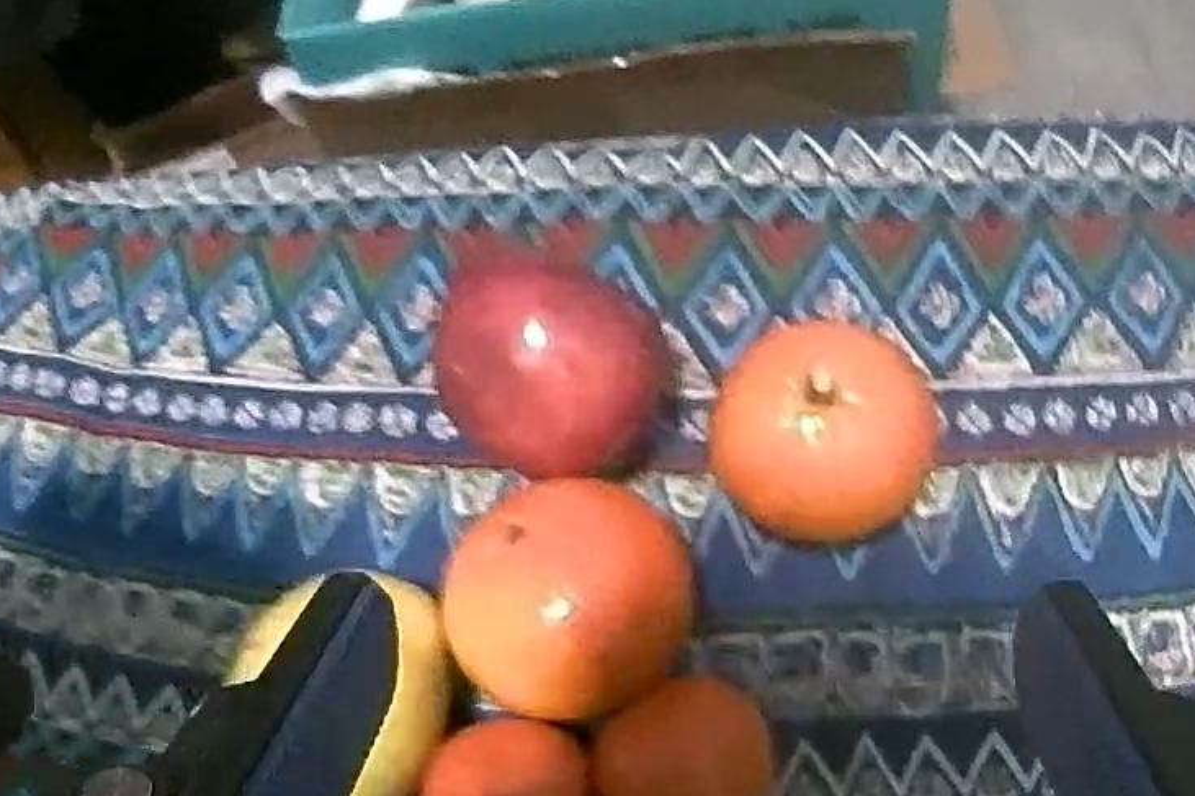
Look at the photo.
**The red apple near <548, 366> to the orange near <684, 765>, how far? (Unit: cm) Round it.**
approx. 11 cm

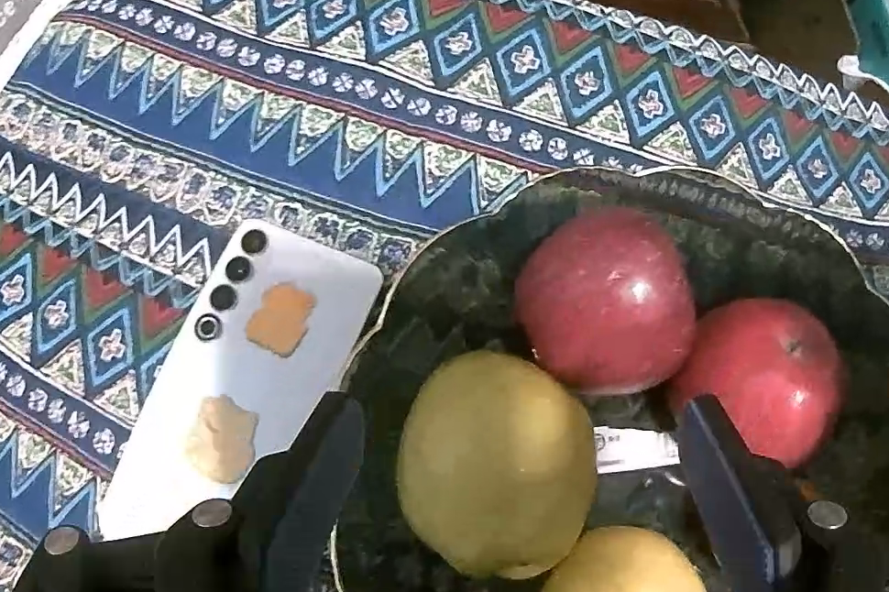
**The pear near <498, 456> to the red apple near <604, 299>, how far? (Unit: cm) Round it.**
approx. 6 cm

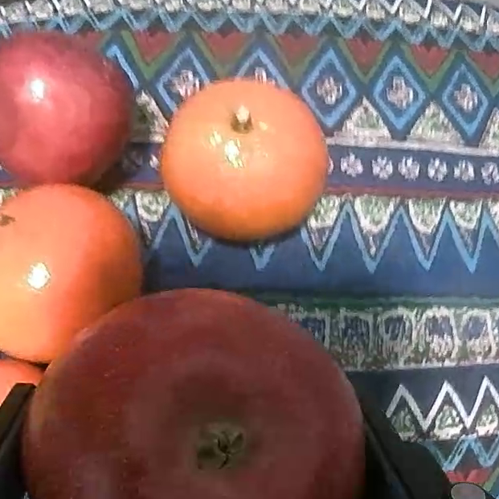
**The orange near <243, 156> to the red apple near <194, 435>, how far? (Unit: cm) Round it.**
approx. 11 cm

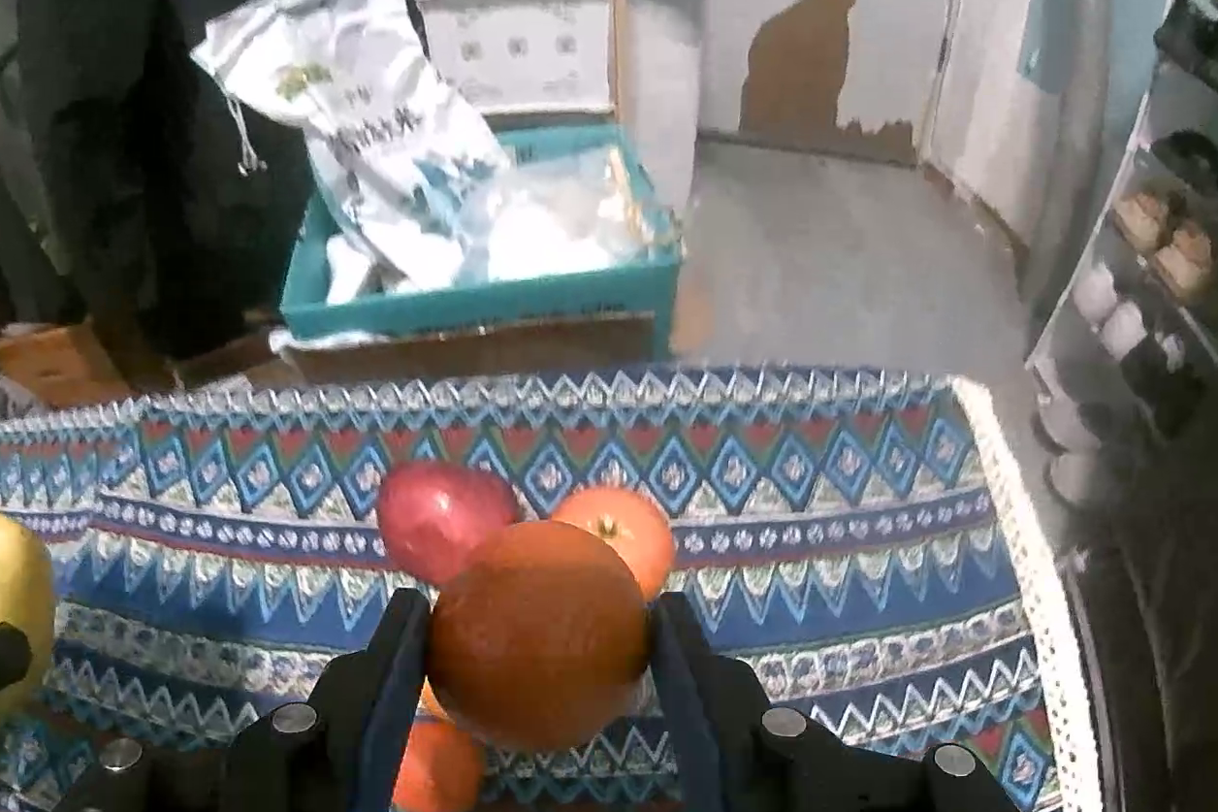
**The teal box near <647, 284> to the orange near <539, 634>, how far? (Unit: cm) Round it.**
approx. 43 cm

